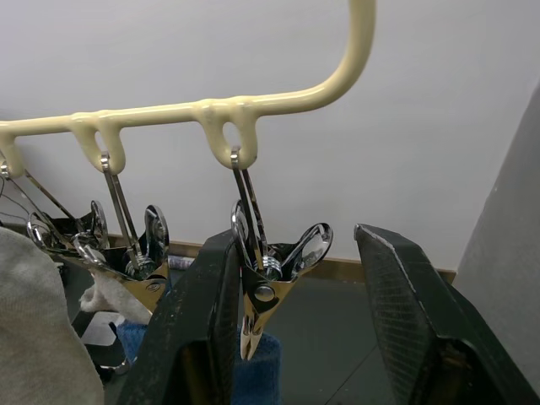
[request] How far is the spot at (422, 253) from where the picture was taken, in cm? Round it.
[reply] around 8 centimetres
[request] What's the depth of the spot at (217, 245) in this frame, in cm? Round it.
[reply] around 9 centimetres
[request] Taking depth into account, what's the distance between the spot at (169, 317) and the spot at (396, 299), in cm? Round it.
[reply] around 5 centimetres
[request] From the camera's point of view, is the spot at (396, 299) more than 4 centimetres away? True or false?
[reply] true
